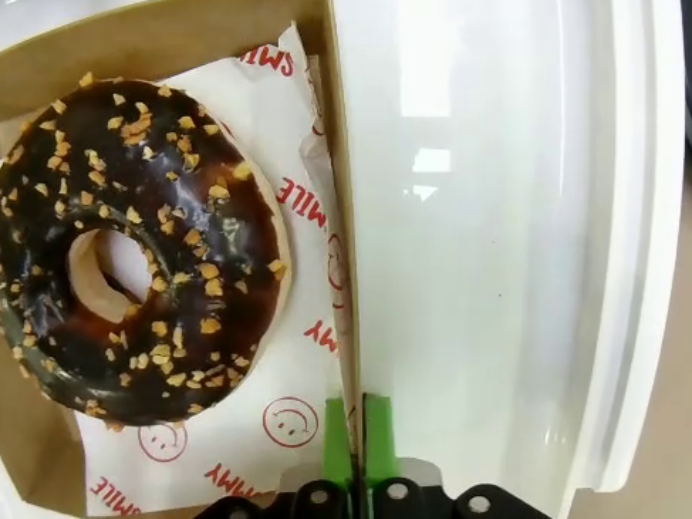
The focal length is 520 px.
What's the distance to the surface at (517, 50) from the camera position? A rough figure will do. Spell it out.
twelve centimetres
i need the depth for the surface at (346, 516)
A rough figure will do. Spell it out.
ten centimetres
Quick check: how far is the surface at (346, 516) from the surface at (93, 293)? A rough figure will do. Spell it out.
nine centimetres
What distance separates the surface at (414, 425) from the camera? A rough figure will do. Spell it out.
fifteen centimetres
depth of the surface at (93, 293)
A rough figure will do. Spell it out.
thirteen centimetres
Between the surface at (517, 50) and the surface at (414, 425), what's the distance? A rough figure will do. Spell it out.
eleven centimetres
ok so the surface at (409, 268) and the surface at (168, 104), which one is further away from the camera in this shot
the surface at (409, 268)
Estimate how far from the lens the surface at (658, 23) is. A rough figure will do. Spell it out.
ten centimetres
